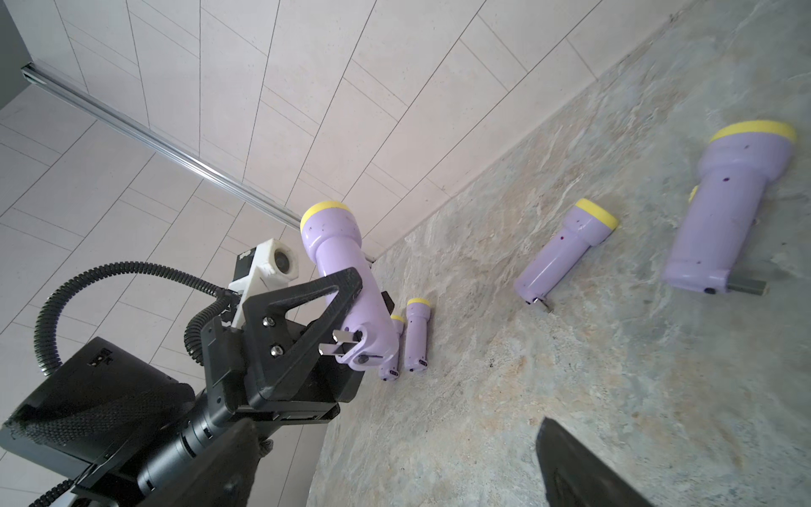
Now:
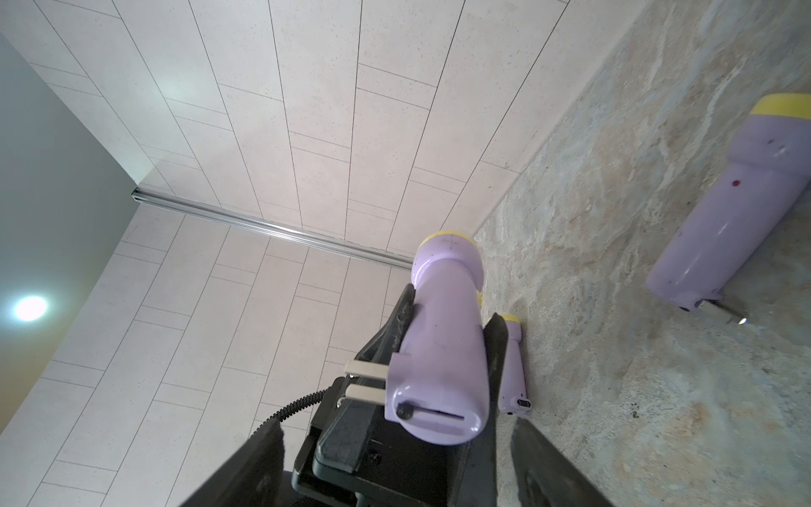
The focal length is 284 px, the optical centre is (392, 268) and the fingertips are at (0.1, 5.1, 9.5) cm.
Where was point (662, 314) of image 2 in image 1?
[517, 307]
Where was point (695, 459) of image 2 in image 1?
[515, 385]
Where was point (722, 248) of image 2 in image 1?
[550, 271]
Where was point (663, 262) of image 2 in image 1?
[524, 274]
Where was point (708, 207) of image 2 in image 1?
[549, 247]
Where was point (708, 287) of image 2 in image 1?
[540, 292]
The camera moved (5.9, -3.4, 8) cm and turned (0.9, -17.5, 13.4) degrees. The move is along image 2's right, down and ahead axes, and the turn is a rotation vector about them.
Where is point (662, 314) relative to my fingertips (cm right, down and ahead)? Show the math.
In image 1: (517, 307)
Lens distortion: small
With the camera's turn undone = (517, 307) rotated by (-0.9, 17.5, -13.4) degrees = (649, 272)
Disparity in y = 272 − 314 = -42 px
Pixels from centre = 272 − 268 = 4 px
Depth = (focal length × move down − pixels from centre × move ahead) / disparity = (284 × (-3.4) − 4 × 8) / (-42) = (-965.6 − 32) / (-42) = -997.6 / (-42) = 23.8 cm
Right of the camera ≈ 22.7 cm
Down from the camera ≈ 3.5 cm
From the fingertips = (right, down, depth) − fingertips = (22.7, 3.5, 23.8) − (0.1, 5.1, 9.5) = (22.6, -1.6, 14.3) cm
Between the fingers? no
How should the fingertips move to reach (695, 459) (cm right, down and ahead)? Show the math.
In image 1: (515, 385)
Lens distortion: small
With the camera's turn undone = (515, 385) rotated by (-0.9, 17.5, -13.4) degrees = (672, 367)
Disparity in y = 367 − 459 = -92 px
Pixels from centre = 367 − 268 = 99 px
Depth = (focal length × move down − pixels from centre × move ahead) / disparity = (284 × (-3.4) − 99 × 8) / (-92) = (-965.6 − 792) / (-92) = -1757.6 / (-92) = 19.1 cm
Right of the camera ≈ 20.4 cm
Down from the camera ≈ 11.9 cm
From the fingertips = (right, down, depth) − fingertips = (20.4, 11.9, 19.1) − (0.1, 5.1, 9.5) = (20.3, 6.8, 9.6) cm
Between the fingers? no
